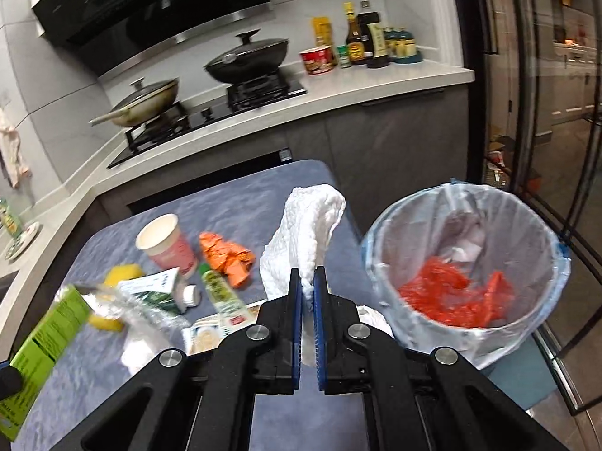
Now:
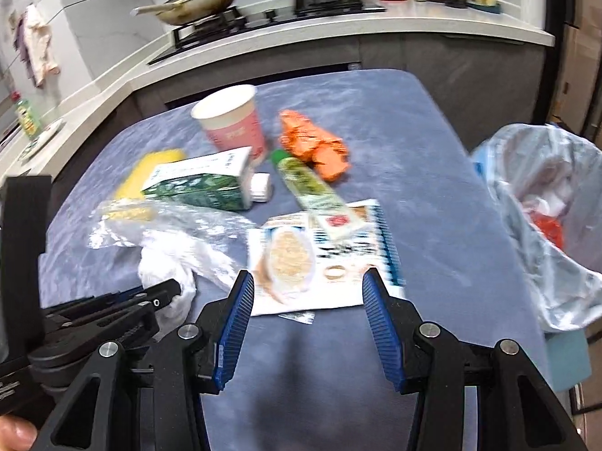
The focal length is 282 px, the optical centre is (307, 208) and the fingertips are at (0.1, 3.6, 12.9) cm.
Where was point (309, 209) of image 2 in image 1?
[220, 313]
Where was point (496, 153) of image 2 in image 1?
[376, 237]
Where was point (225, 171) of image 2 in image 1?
[162, 290]
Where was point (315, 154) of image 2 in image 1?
[226, 267]
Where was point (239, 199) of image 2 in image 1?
[175, 307]
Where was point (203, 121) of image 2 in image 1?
[144, 250]
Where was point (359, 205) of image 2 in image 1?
[255, 306]
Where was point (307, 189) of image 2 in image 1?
[219, 297]
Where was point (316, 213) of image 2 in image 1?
[223, 315]
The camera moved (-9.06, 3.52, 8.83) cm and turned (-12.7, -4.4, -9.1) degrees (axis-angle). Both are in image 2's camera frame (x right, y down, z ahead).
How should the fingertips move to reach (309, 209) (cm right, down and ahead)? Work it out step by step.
In image 1: (220, 313)
Lens distortion: too large to triangulate
Depth by eye ≈ 23.2 cm
Right of the camera = (x − centre x) × depth / focal length = (309 − 307) × 23.2 / 282 = 0.2 cm
Down from the camera = (y − centre y) × depth / focal length = (209 − 208) × 23.2 / 282 = 0.1 cm
Offset = (right, down, depth) − fingertips = (0.2, 0.1, 23.2) − (0.1, 3.6, 12.9) = (0.1, -3.5, 10.3) cm
Would the fingertips close on that exact spot? no
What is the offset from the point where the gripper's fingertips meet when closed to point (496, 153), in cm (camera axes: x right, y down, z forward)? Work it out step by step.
In image 1: (376, 237)
Lens distortion: too large to triangulate
Depth by eye ≈ 24.9 cm
Right of the camera ≈ 20.3 cm
Down from the camera ≈ -6.0 cm
Offset = (right, down, depth) − fingertips = (20.3, -6.0, 24.9) − (0.1, 3.6, 12.9) = (20.2, -9.6, 12.0) cm
Would the fingertips close on that exact spot? no
